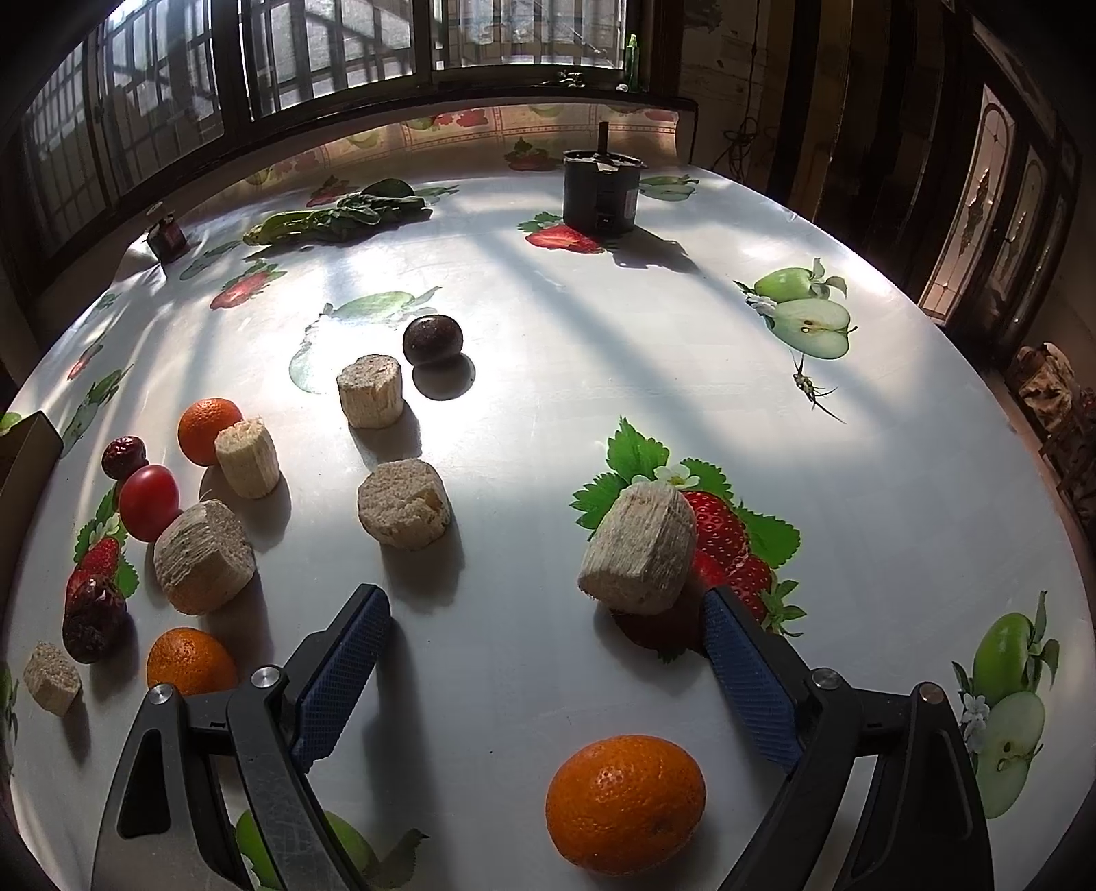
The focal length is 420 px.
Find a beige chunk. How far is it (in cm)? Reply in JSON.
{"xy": [637, 558], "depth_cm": 9.8}
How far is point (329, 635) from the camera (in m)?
0.08
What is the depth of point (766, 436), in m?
0.16
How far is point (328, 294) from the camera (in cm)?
22.9
